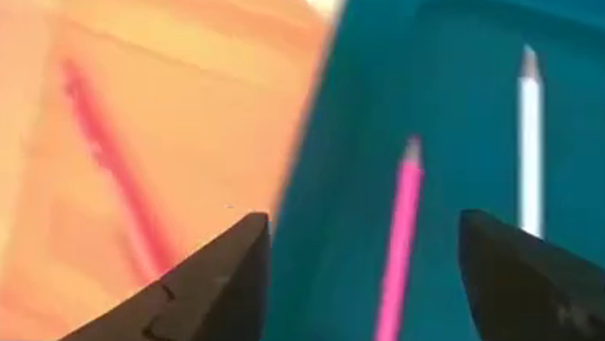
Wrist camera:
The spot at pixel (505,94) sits 212 mm from the camera.
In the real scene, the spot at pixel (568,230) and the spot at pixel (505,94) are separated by 60 mm, point to point.
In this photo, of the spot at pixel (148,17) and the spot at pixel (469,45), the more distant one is the spot at pixel (148,17).
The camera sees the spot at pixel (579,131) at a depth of 205 mm.
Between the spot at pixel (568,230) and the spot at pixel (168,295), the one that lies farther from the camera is the spot at pixel (568,230).
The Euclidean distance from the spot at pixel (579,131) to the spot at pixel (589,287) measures 155 mm.
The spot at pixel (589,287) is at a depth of 71 mm.
